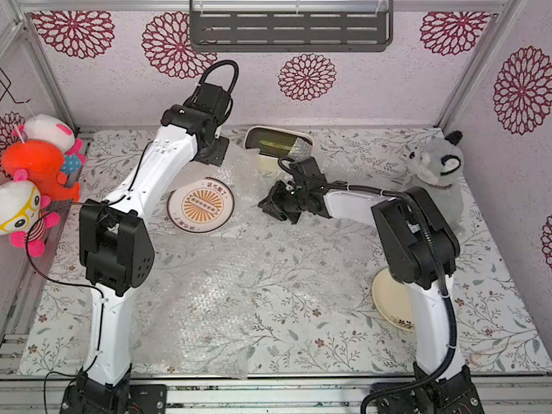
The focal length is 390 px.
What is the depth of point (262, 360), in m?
0.813
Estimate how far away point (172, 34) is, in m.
1.038
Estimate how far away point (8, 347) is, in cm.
84.5
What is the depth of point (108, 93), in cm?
117.5
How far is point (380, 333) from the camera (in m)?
0.846
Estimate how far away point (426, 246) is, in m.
0.523
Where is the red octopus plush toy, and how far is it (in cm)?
(23, 155), 90.8 cm
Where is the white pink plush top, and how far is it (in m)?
(43, 127), 0.959 m
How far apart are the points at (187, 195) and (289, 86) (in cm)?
44.9
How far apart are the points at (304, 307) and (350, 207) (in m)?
0.299
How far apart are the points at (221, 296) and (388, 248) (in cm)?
42.7
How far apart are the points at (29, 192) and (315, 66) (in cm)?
80.6
